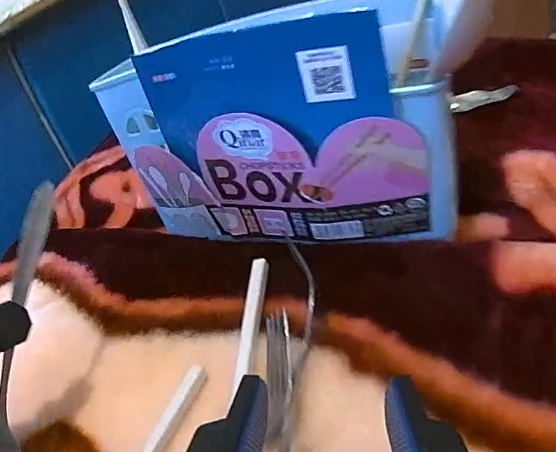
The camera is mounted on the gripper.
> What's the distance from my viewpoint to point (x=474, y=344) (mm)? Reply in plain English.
The z-distance from the camera to point (x=474, y=344) is 154mm.
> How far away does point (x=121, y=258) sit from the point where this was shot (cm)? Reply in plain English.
Point (x=121, y=258) sits 27.1cm from the camera.
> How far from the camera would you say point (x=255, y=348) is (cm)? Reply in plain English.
In this image, the depth of point (x=255, y=348) is roughly 18.4cm.
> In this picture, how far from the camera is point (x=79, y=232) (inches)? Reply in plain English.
From the viewpoint of this photo, point (x=79, y=232) is 12.6in away.
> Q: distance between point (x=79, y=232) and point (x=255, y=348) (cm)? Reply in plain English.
Measured point to point, point (x=79, y=232) and point (x=255, y=348) are 20.8cm apart.
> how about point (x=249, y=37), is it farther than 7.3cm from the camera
Yep.
